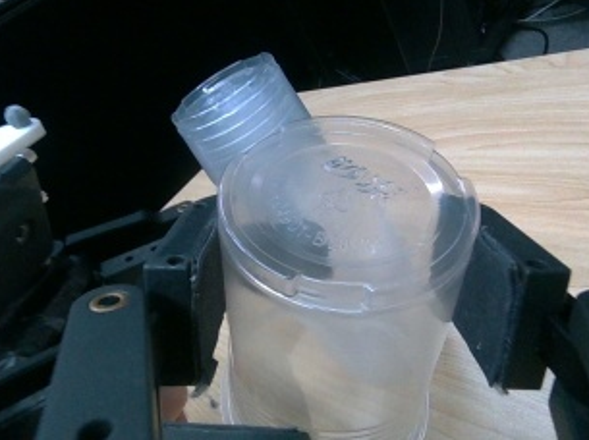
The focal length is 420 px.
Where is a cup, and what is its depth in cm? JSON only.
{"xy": [348, 207], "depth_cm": 9.8}
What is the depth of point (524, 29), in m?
1.667
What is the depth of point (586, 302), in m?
0.070
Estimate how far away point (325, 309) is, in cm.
8.1
